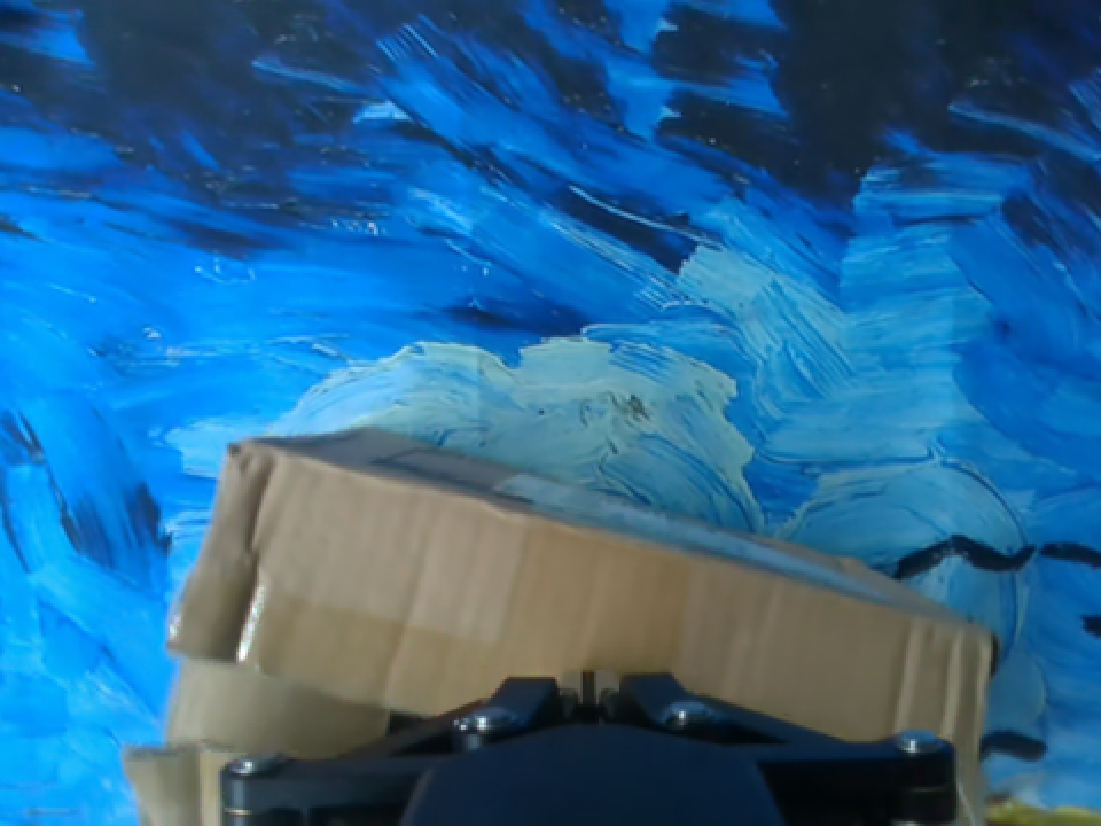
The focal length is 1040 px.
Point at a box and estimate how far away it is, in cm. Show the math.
Location: (414, 574)
Edges: (171, 620), (943, 609)
Span in the image = sqrt((943 - 171)^2 + (620 - 609)^2) = 772 px
Physical span: about 20.6 cm
Distance = focal length * physical span / span in the image = 1040 * 20.6 / 772 = 27.8 cm
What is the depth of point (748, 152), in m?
0.412
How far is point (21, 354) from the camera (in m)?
0.409
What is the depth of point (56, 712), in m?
0.409
